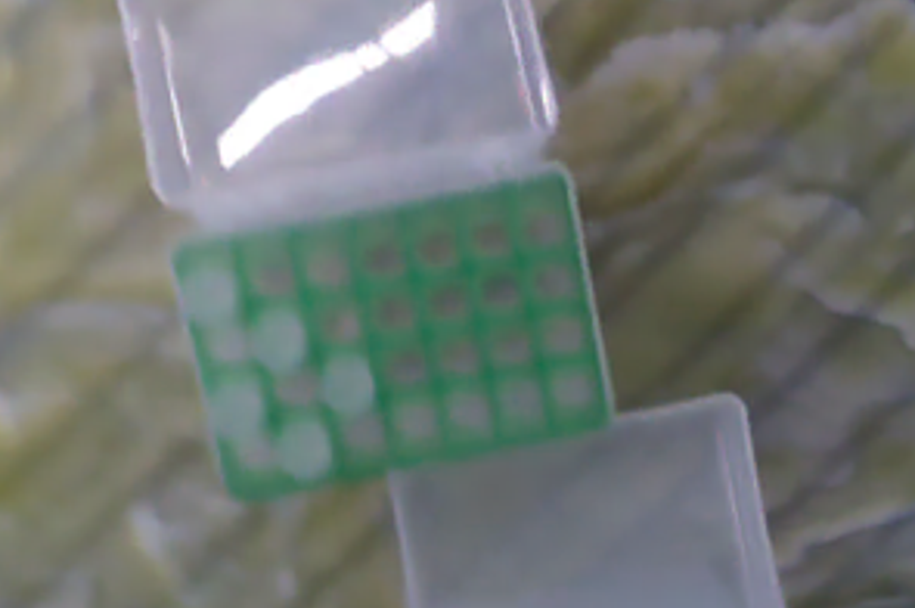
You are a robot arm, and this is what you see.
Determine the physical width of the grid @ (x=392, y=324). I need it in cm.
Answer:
7.9 centimeters
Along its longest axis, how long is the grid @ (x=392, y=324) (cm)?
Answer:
12.1 centimeters
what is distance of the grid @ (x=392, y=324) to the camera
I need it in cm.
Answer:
43.1 centimeters
